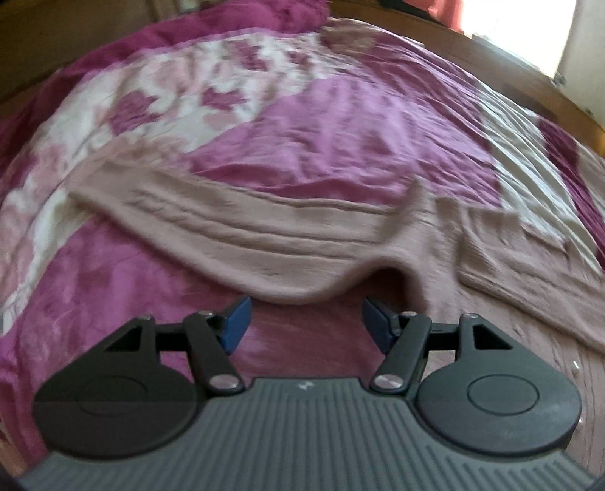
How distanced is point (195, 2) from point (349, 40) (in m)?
0.618

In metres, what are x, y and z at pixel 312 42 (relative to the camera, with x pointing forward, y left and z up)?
(0.869, -0.022, 0.700)

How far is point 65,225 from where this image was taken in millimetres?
195

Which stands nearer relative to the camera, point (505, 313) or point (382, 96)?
point (505, 313)

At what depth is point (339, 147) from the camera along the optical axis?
38.0cm

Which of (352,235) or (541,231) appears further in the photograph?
(541,231)

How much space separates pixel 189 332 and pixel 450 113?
2.349ft

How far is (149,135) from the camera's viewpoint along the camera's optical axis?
0.992 ft

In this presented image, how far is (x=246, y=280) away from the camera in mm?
204

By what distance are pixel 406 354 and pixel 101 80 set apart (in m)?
0.492

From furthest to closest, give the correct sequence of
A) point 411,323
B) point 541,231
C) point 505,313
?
point 541,231 → point 505,313 → point 411,323

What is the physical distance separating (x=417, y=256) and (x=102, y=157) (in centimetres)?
34.8

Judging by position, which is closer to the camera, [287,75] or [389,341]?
[389,341]

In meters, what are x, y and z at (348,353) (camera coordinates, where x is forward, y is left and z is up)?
(0.174, -0.028, -0.082)

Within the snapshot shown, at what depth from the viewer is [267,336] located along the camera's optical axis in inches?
7.01

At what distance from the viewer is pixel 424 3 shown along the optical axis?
153.1cm

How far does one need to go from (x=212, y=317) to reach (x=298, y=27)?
105.8 centimetres

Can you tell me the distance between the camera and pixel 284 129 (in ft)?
1.272

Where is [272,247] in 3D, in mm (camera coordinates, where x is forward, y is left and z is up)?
(234, 29, -13)

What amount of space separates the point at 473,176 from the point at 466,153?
0.079m

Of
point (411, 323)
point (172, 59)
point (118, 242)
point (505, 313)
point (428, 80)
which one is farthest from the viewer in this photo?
point (428, 80)

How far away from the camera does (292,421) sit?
4.7 cm

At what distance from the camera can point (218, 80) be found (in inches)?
17.90
